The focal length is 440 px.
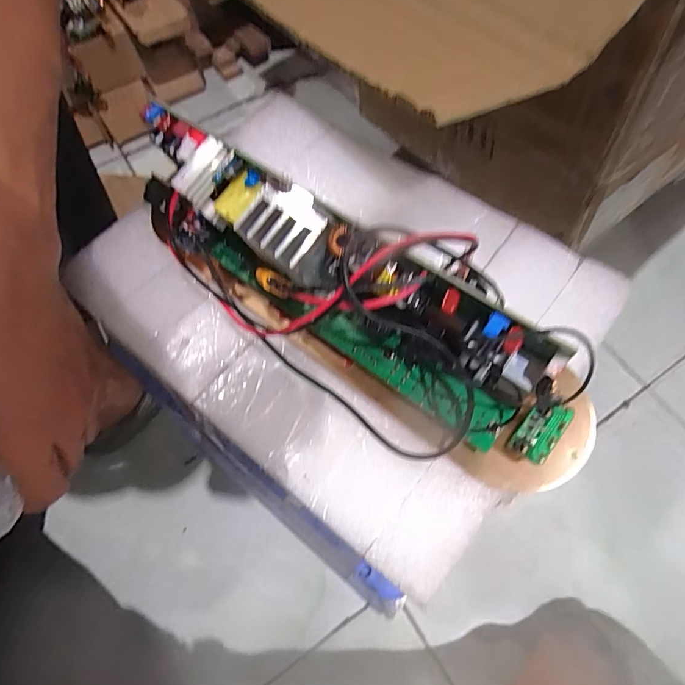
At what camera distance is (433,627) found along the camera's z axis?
465 mm

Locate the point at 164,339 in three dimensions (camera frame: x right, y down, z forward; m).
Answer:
(-0.103, -0.002, 0.265)

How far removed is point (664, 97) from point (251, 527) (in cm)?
57.8

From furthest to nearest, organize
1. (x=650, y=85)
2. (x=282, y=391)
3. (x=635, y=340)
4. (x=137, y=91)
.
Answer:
(x=137, y=91), (x=635, y=340), (x=650, y=85), (x=282, y=391)

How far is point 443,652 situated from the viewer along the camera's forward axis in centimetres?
45.6

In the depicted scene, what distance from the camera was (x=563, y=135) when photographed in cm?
39.8

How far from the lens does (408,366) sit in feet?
0.726

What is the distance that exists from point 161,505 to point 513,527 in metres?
0.407

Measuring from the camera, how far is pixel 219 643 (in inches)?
18.80

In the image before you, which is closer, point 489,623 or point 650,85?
point 650,85

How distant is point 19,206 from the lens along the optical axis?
0.211 m

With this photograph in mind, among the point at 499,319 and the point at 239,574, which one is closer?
the point at 499,319

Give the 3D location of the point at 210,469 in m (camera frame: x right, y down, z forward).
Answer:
(-0.160, 0.155, 0.552)

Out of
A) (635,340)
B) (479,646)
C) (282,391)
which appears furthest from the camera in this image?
(635,340)

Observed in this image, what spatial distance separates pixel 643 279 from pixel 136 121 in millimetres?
840

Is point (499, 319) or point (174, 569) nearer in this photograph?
point (499, 319)

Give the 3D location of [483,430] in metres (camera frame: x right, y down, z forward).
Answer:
(0.066, 0.041, 0.202)

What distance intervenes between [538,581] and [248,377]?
41.8cm

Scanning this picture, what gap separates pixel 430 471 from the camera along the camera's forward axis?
0.720ft

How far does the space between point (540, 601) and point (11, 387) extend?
20.07 inches

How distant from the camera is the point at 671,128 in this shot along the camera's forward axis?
0.390 meters

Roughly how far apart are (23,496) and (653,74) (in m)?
0.487

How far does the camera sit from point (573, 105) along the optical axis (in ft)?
1.203
